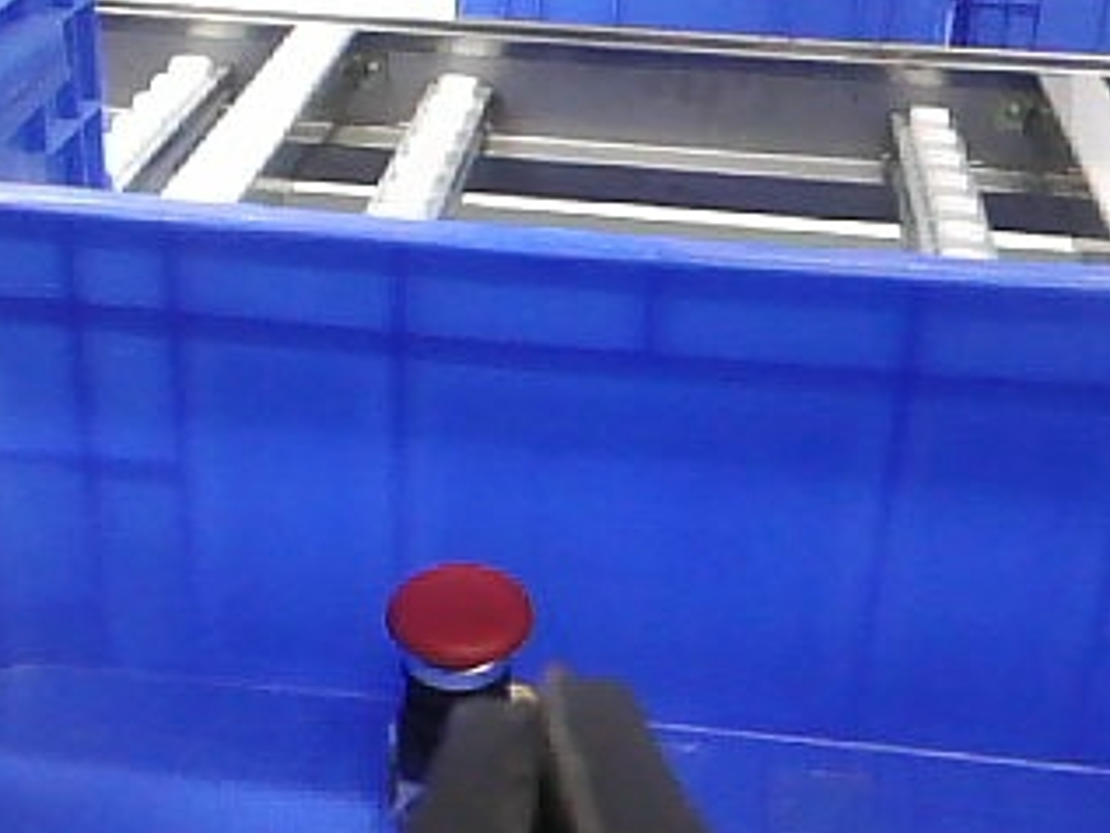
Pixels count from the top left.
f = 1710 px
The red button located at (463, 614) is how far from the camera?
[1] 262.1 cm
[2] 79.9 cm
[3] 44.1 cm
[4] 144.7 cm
3
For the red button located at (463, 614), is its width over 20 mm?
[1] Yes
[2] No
1
